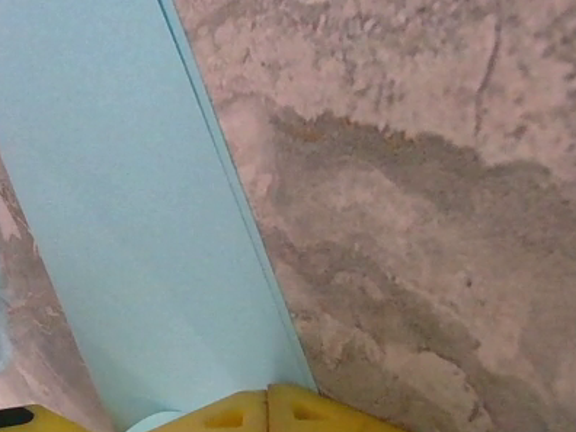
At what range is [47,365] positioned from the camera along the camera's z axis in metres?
0.204

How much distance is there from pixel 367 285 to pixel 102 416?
5.12 inches

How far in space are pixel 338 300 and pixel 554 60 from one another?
0.135 feet

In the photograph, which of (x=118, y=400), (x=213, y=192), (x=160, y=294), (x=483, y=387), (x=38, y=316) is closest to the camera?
(x=483, y=387)

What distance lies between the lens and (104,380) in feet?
0.526

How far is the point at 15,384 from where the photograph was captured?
25.6 centimetres

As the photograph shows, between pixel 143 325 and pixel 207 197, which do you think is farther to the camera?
pixel 143 325

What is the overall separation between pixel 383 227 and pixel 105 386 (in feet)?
0.400

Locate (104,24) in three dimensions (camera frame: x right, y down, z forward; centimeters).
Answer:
(-3.4, -3.5, 10.2)

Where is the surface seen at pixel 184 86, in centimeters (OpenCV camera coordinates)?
(-1.6, -2.0, 8.8)

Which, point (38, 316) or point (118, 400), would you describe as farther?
point (38, 316)

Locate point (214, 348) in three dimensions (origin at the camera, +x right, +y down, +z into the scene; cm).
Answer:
(-1.4, 2.5, 10.7)

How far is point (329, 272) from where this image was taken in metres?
0.077

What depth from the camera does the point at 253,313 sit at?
93 mm

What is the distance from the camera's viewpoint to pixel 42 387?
8.54 inches

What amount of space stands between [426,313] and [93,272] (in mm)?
99

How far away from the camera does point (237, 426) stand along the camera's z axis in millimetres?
78

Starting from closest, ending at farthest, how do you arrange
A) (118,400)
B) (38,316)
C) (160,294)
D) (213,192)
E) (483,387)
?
(483,387) → (213,192) → (160,294) → (118,400) → (38,316)

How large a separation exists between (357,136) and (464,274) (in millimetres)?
20

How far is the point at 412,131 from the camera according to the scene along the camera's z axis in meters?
0.061

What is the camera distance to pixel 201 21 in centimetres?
8.1
